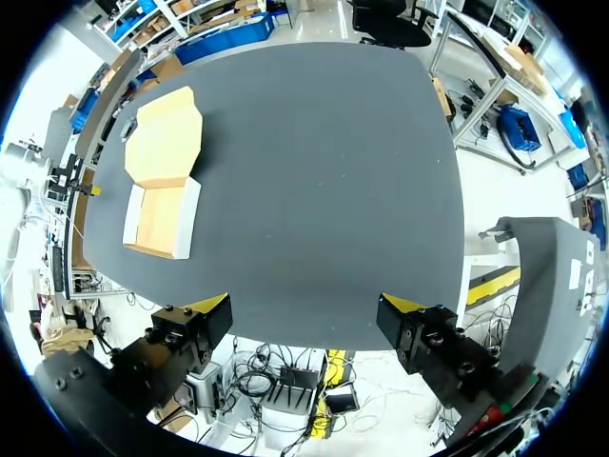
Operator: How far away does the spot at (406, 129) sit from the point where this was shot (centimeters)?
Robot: 29.8 cm
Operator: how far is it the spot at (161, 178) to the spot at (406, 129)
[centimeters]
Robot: 47.8 cm
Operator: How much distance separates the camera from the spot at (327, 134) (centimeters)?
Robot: 31.6 cm
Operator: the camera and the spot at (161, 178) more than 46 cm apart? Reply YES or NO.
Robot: NO
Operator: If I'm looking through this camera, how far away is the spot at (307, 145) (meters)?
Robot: 0.318 m
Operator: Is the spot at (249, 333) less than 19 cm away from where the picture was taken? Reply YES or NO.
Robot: NO
